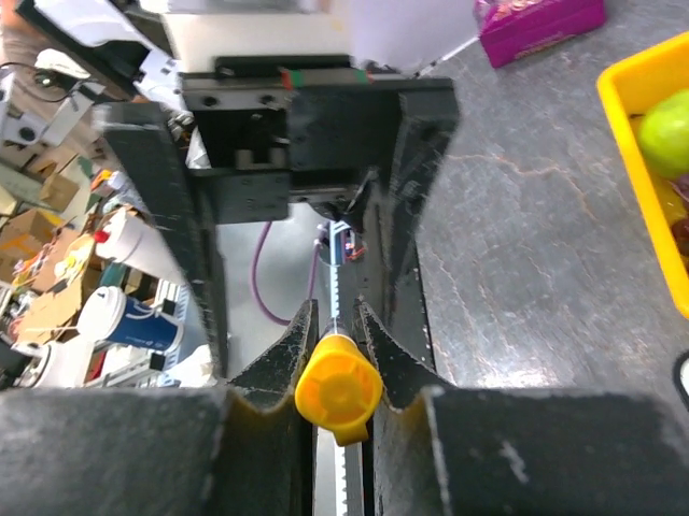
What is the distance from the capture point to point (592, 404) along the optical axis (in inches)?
1.33

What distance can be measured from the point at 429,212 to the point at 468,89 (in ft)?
0.628

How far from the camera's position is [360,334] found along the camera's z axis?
11.1cm

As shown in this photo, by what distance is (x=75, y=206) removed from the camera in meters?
4.302

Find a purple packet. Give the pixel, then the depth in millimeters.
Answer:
[535, 20], 476 millimeters

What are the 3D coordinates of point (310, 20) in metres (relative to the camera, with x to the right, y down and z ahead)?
(-0.010, -0.077, 0.135)

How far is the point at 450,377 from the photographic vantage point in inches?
16.32

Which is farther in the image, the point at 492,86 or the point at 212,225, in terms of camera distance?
the point at 492,86

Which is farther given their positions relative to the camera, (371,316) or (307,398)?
(371,316)

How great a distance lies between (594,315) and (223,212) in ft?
1.065

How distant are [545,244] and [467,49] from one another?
1.148 ft

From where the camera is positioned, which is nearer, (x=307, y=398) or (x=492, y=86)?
(x=307, y=398)

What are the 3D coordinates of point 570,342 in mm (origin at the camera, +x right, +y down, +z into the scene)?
(196, 73, 361)

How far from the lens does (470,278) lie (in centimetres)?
44.6

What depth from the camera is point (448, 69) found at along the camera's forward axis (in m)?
0.614

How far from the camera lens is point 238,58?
0.142 metres

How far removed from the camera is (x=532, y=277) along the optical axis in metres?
0.405

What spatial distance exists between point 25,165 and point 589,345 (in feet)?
20.373
